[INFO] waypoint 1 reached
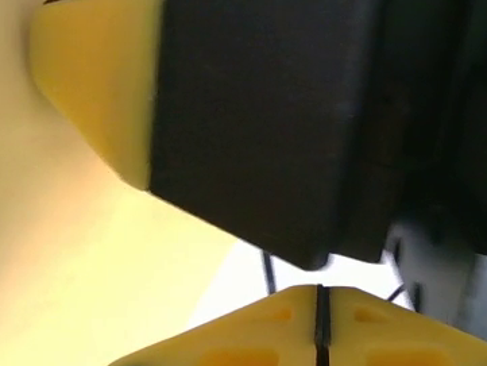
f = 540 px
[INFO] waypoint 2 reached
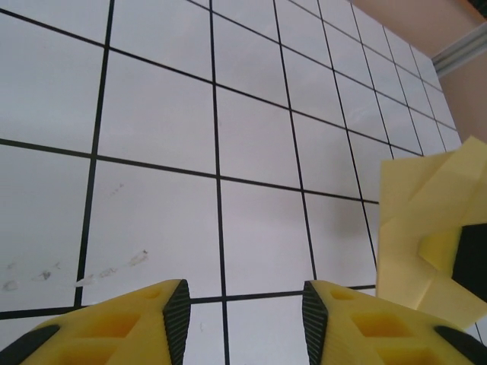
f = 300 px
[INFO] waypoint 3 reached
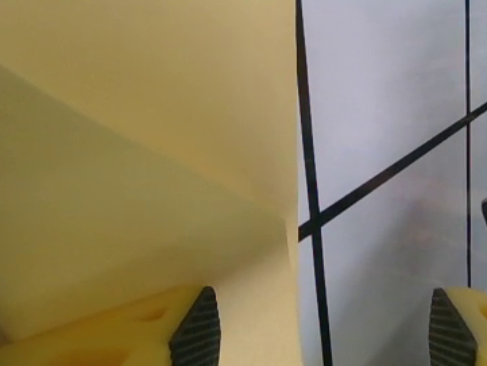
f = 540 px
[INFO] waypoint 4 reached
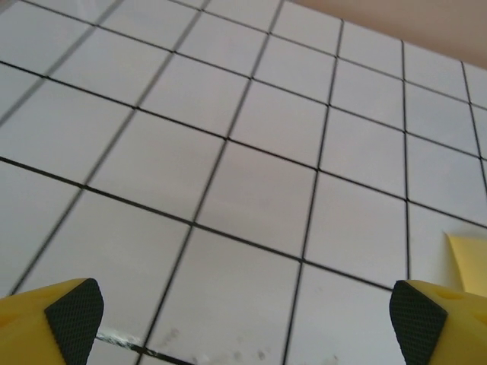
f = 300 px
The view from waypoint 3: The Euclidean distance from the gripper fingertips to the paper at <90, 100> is 53 mm.
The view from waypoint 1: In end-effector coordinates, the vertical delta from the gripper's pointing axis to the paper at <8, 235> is 2 mm up.
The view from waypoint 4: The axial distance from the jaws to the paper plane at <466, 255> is 163 mm.
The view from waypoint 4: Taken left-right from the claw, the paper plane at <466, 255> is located 217 mm right.
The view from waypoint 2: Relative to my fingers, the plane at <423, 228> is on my right.
